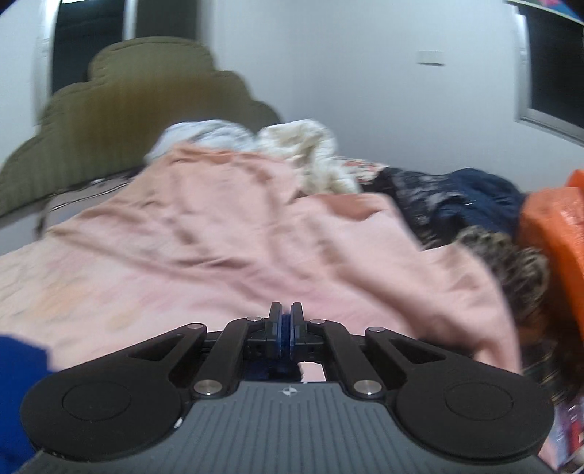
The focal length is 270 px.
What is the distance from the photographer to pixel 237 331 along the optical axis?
86mm

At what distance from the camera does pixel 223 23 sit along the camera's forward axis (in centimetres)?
138.2

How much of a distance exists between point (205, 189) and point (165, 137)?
11.82 inches

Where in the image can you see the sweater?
(18, 382)

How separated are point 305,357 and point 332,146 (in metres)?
0.658

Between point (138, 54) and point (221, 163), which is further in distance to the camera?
point (138, 54)

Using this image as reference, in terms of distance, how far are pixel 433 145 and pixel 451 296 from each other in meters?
1.567

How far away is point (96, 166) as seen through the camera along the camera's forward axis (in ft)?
3.718

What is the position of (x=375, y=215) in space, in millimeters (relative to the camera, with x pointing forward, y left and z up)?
(351, -115, 38)

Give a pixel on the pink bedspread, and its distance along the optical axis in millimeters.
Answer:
[218, 237], 382 millimeters

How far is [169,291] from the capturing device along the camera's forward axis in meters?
0.302

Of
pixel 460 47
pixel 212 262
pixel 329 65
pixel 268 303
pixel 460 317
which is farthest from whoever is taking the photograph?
pixel 329 65

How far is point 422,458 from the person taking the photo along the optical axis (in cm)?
3.3

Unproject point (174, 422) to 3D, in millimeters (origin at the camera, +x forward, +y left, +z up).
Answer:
(43, 23, -36)

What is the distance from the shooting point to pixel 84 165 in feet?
3.530

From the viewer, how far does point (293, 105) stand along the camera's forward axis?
80.22 inches

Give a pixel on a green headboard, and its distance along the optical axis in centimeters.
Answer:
(109,102), 105.6 centimeters

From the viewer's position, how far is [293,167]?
1.787 feet

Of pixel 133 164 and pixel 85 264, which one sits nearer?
pixel 85 264

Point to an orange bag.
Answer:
[554, 233]

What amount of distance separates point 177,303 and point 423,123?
1.707 metres
